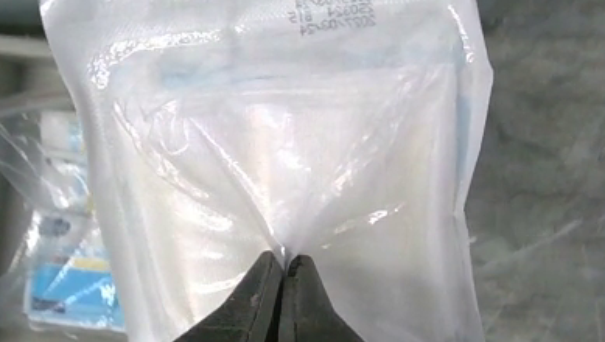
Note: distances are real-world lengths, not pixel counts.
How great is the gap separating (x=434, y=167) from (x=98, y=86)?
7.5cm

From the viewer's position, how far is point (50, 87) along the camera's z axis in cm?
30.7

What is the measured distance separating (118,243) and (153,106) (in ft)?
0.111

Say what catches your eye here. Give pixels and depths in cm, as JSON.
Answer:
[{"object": "sealed pouch", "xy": [291, 125], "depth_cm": 14.3}]

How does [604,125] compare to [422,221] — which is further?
[604,125]

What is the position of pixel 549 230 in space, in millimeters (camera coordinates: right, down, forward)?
(106, 26, 287)

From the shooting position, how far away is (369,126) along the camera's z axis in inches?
5.57

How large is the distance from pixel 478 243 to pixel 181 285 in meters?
0.173

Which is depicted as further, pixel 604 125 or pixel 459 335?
pixel 604 125

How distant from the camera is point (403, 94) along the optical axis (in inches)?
5.54

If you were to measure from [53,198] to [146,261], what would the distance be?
0.527ft

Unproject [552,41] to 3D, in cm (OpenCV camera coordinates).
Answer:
(10.7, -5.6, 28.8)

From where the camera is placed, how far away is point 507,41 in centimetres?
29.0

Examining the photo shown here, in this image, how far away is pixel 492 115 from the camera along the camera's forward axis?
291 mm

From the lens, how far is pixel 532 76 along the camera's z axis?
0.289 meters

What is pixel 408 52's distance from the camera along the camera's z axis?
14.0cm

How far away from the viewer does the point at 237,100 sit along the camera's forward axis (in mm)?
144

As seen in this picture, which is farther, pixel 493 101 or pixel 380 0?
pixel 493 101
